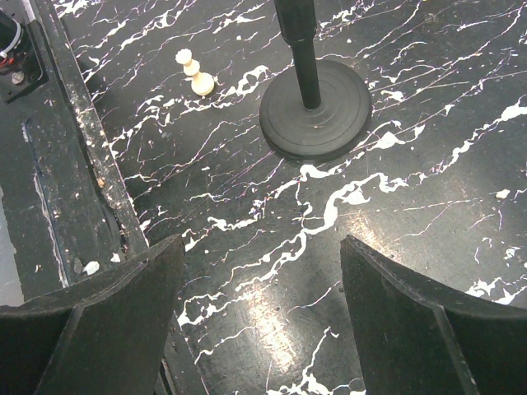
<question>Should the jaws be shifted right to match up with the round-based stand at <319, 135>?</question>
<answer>yes</answer>
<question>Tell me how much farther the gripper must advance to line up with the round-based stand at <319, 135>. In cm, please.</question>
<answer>16.3 cm</answer>
